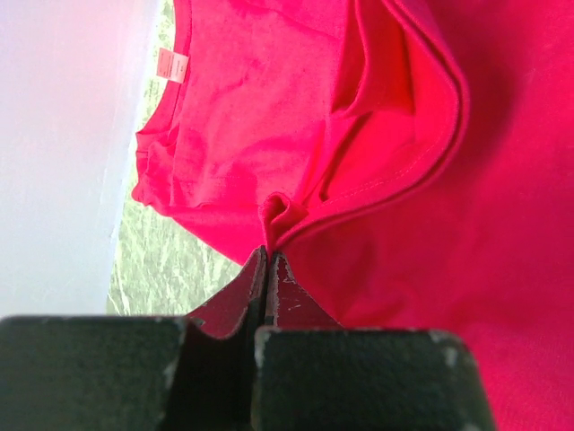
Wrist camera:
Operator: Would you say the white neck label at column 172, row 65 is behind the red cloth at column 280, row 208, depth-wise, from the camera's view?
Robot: Yes.
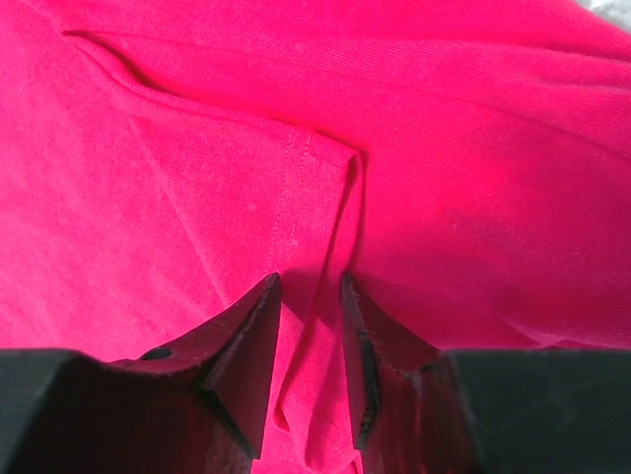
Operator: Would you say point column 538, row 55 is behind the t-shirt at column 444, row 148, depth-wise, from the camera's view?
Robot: No.
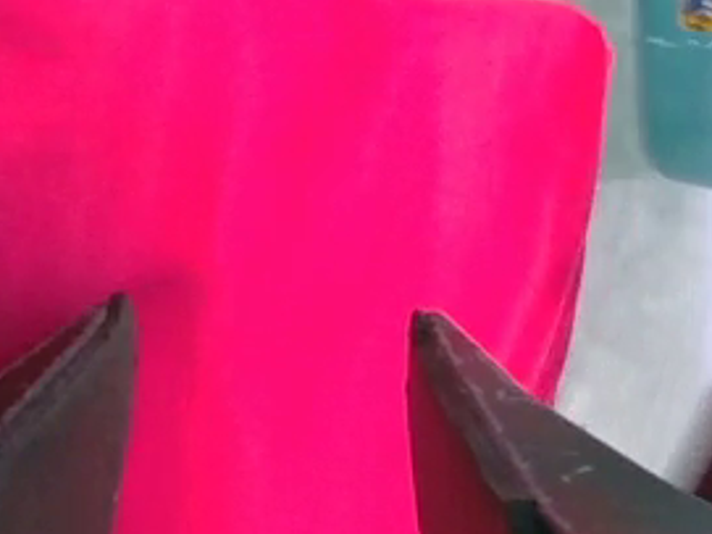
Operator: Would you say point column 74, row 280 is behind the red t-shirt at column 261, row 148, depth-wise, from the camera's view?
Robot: No.
